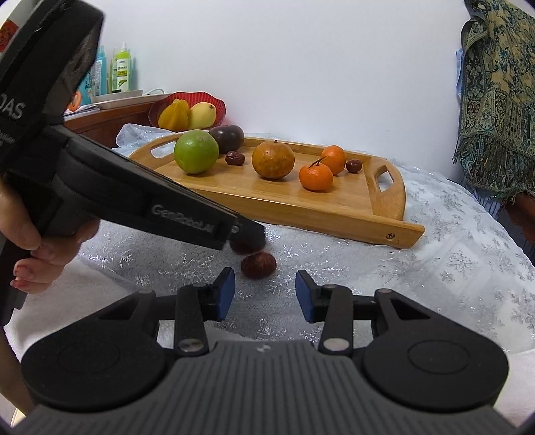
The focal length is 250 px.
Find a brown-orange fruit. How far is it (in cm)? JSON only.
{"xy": [274, 160], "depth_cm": 29.5}
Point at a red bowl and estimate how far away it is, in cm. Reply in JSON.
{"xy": [154, 110], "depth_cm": 61.6}
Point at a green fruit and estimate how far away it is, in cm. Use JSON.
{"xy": [196, 148], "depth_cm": 29.4}
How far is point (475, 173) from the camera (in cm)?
45.1
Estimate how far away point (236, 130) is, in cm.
40.5
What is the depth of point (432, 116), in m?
0.577
